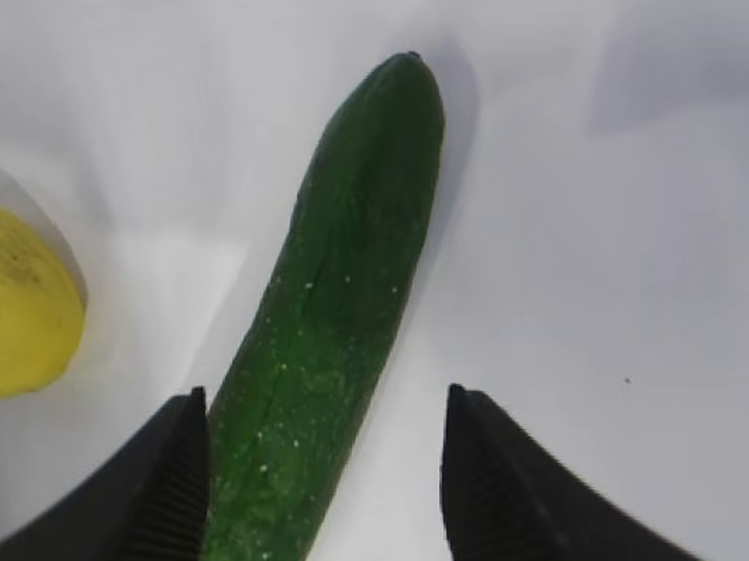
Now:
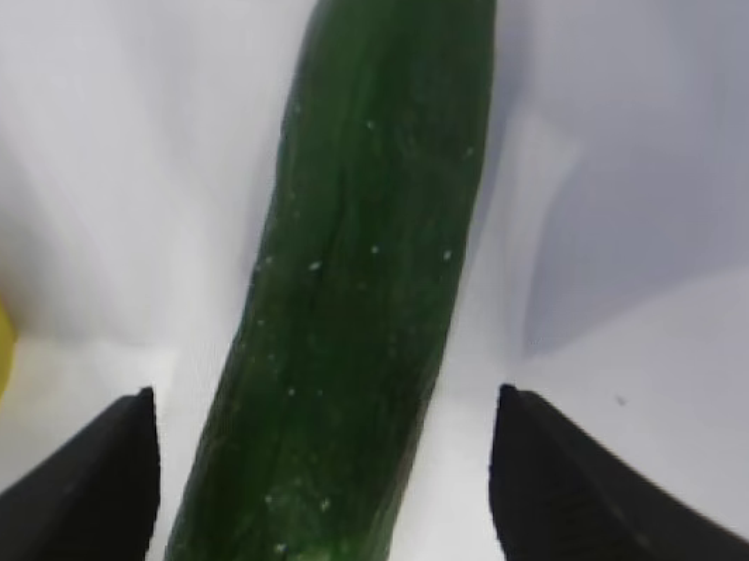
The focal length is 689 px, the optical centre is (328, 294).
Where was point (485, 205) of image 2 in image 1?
[430, 262]
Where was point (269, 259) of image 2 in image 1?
[279, 279]
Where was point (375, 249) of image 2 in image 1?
[348, 279]
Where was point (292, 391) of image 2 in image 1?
[284, 366]
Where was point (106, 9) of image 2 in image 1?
[184, 95]
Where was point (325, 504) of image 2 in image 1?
[296, 443]
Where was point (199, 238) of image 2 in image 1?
[228, 262]
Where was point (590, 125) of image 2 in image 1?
[505, 217]
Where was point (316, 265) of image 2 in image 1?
[309, 285]
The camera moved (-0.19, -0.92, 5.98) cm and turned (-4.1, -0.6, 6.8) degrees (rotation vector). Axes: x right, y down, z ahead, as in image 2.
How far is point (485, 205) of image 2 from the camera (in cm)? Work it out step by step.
Same point in image 1: (430, 262)
Lens distortion: small
With the camera's turn undone = (430, 262) rotated by (4.1, 0.6, -6.8) degrees = (431, 200)
Disparity in x = 431 - 485 = -54 px
Pixels from centre = 431 - 328 = 103 px
Depth = (focal length * move right - pixels from centre * move ahead) / disparity = (689 * (-0.19) - 103 * 5.98) / (-54) = (-130.91 - 615.94) / (-54) = -746.85 / (-54) = 13.8 cm
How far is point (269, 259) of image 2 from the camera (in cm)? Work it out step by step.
Same point in image 1: (279, 279)
Lens distortion: small
With the camera's turn undone = (279, 279) rotated by (4.1, 0.6, -6.8) degrees = (282, 235)
Disparity in y = 235 - 259 = -24 px
Pixels from centre = 235 - 294 = -59 px
Depth = (focal length * move down - pixels from centre * move ahead) / disparity = (689 * (-0.92) - (-59) * 5.98) / (-24) = (-633.88 - (-352.82)) / (-24) = -281.06 / (-24) = 11.7 cm
